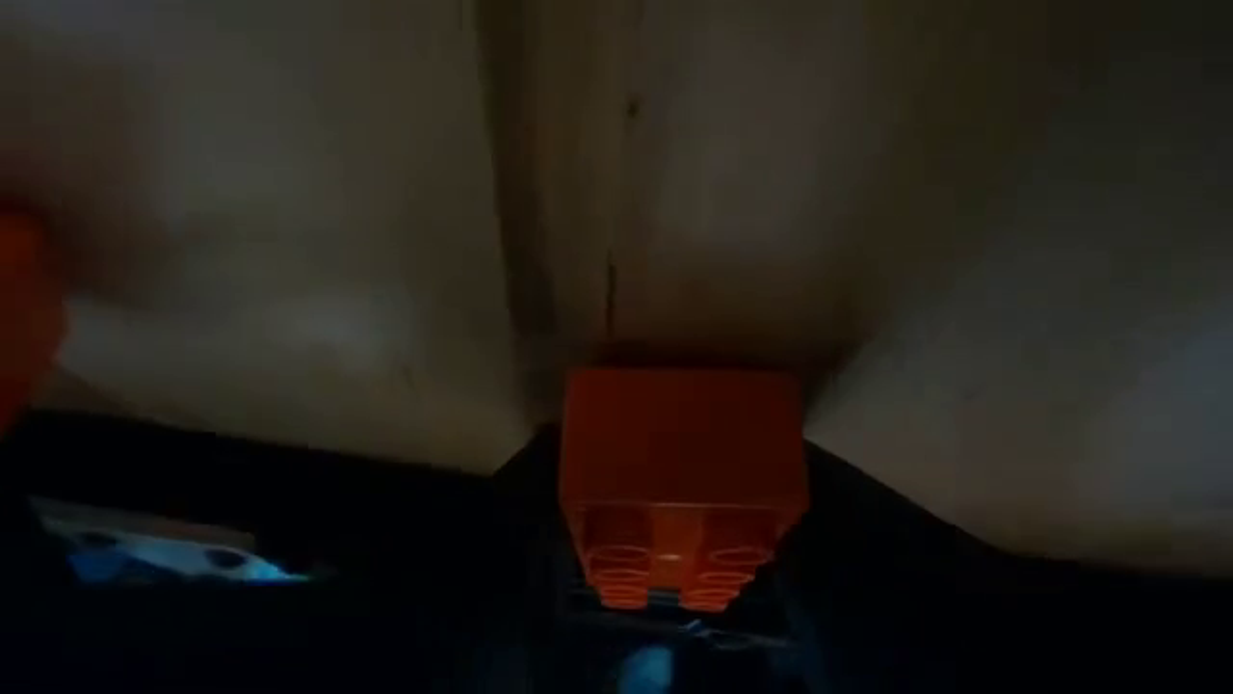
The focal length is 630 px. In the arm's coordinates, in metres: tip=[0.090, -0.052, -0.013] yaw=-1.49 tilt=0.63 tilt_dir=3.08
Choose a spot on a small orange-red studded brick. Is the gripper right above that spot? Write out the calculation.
Small orange-red studded brick: at (679, 463)
Spot straight below the gripper: (678, 461)
Error right in the image ≈ -0.001 m
Error up in the image ≈ 0.028 m
Image right, in the arm's axes = (cos(yaw), sin(yaw)) = (cos(-1.49), sin(-1.49)) = (0.081, -0.997)
Image up, in the arm's axes = (-sin(yaw), cos(yaw)) = (0.997, 0.081)
Move = error right × image right + error up × image up = -0.001 × (0.081, -0.997) + 0.028 × (0.997, 0.081) = (0.028, 0.003) m
New position = tip + move = (0.090, -0.052) + (0.028, 0.003) = (0.118, -0.049) m
Length of the move = √(0.028² + 0.003²) = 0.028 m
Lined up (within 0.02 m)? 0.028 ≥ 0.02, so no
